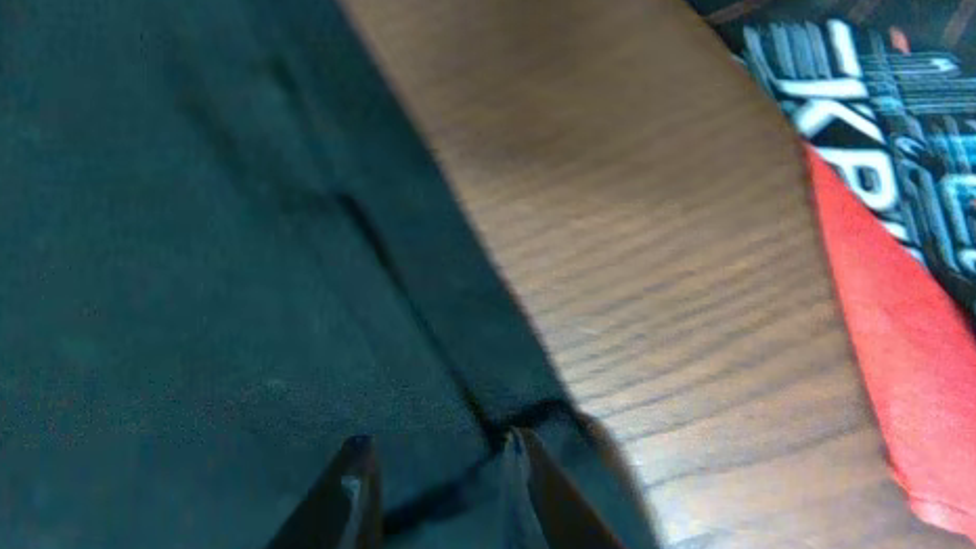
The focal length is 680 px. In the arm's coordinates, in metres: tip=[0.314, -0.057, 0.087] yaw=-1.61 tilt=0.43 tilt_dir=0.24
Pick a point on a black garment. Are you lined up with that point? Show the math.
Black garment: pixel (137, 281)
Spot straight below the gripper: (481, 354)
Error right in the picture ≈ -0.105 m
Error up in the picture ≈ 0.020 m
Picture right, in the arm's axes = (cos(yaw), sin(yaw)) = (cos(-1.61), sin(-1.61)) = (-0.039, -0.999)
Picture up, in the arm's axes = (-sin(yaw), cos(yaw)) = (0.999, -0.039)
Move = error right × picture right + error up × picture up = -0.105 × (-0.039, -0.999) + 0.020 × (0.999, -0.039) = (0.024, 0.104) m
Goal = tip + move = (0.314, -0.057) + (0.024, 0.104) = (0.338, 0.047) m
Distance to move = √(0.024² + 0.104²) = 0.107 m
Lined up (within 0.02 m)? 0.107 ≥ 0.02, so no
